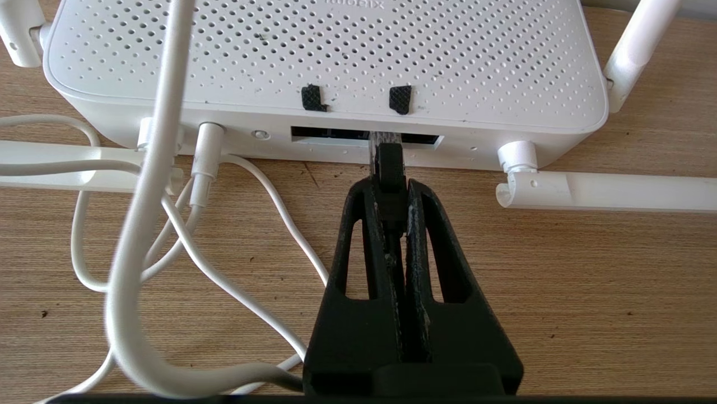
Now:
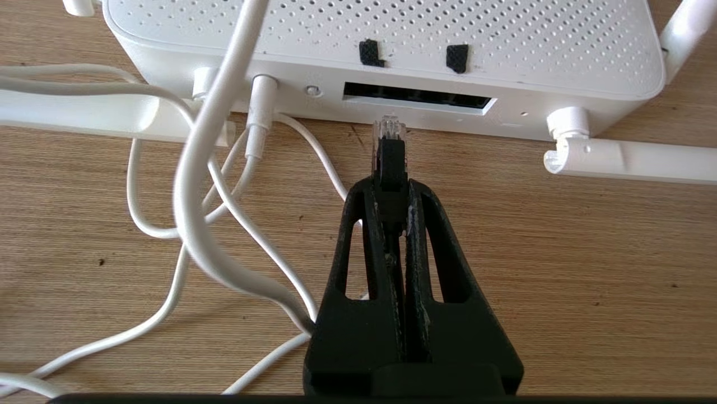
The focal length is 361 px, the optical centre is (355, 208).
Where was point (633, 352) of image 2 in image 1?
[589, 384]
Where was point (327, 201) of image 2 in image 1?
[278, 241]
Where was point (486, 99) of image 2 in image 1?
[434, 136]
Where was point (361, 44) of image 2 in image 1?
[303, 89]
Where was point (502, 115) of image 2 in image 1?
[453, 149]
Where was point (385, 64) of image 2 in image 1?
[328, 108]
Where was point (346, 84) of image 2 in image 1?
[292, 128]
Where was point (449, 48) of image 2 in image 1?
[392, 90]
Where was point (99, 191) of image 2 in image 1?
[46, 241]
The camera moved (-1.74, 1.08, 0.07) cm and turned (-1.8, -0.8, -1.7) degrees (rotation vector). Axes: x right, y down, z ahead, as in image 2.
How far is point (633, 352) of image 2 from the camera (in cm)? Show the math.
In image 1: (589, 384)
Lens distortion: small
Without the rotation = (589, 384) rotated by (1.8, 0.8, 1.7) degrees = (587, 379)
Shift in x = 587 − 633 = -46 px
Pixels from centre = 587 − 355 = 232 px
Depth = (focal length × move right − pixels from centre × move ahead) / shift = (361 × (-1.74) − 232 × 0.07) / (-46) = (-628.14 − 16.24) / (-46) = -644.38 / (-46) = 14.0 cm
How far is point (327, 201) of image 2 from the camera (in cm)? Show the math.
In image 1: (278, 241)
Lens distortion: small
Without the rotation = (278, 241) rotated by (1.8, 0.8, 1.7) degrees = (283, 227)
Shift in x = 283 − 327 = -44 px
Pixels from centre = 283 − 355 = -72 px
Depth = (focal length × move right − pixels from centre × move ahead) / shift = (361 × (-1.74) − (-72) × 0.07) / (-44) = (-628.14 − (-5.04)) / (-44) = -623.1 / (-44) = 14.2 cm
